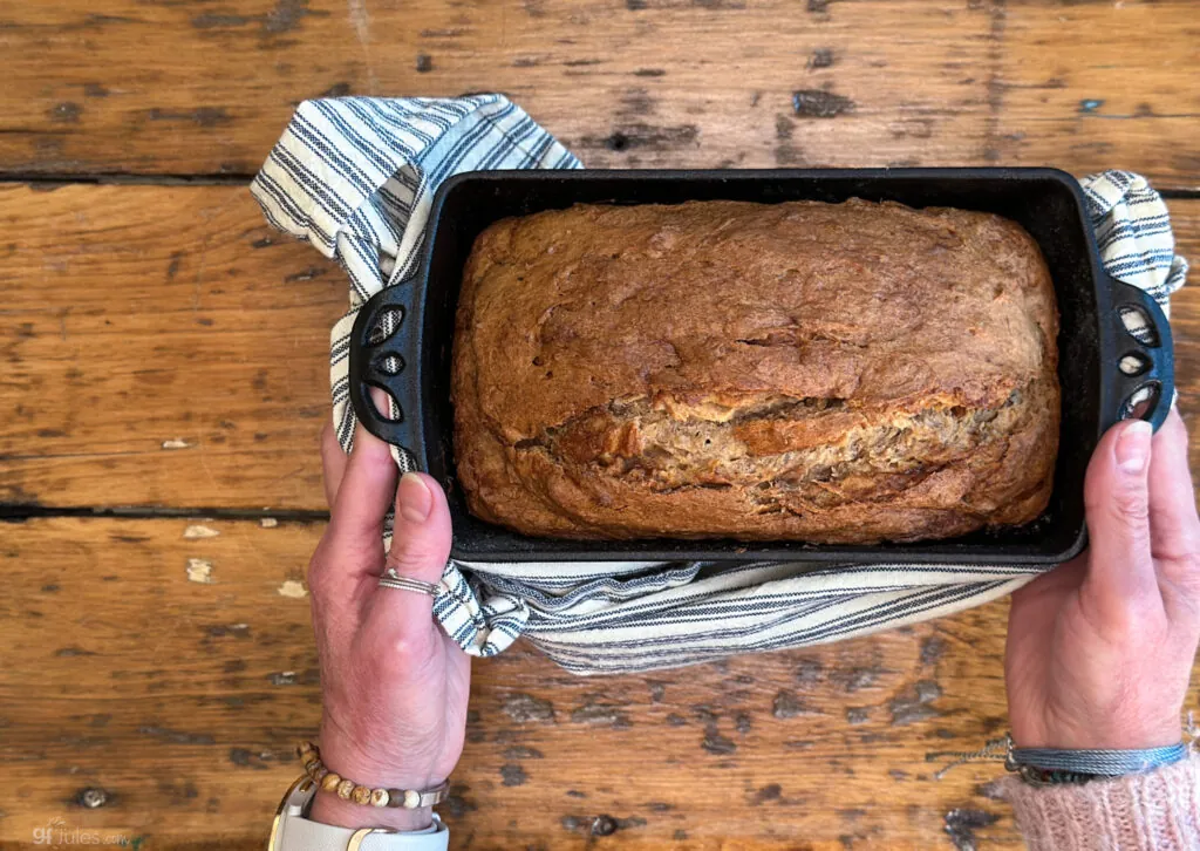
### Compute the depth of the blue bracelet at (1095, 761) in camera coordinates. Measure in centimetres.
42.1 cm

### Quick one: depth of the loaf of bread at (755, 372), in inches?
15.1 in

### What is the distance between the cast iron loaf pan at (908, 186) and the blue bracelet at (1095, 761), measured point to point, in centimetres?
22.3 cm

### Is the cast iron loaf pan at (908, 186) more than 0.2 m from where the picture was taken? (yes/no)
Yes

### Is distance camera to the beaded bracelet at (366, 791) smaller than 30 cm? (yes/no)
No

